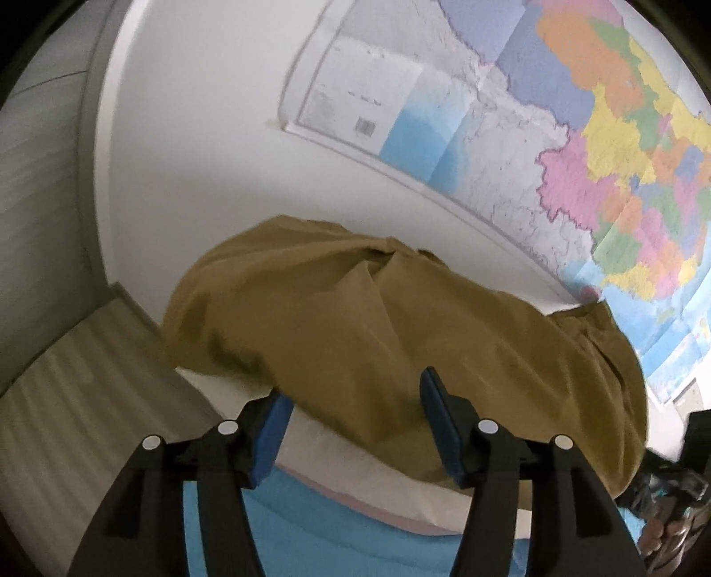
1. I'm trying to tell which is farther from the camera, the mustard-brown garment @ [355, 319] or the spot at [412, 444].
mustard-brown garment @ [355, 319]
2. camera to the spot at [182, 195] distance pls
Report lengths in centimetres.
44.5
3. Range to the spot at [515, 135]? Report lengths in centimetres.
23.4
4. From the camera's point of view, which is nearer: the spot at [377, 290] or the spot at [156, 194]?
spot at [377, 290]
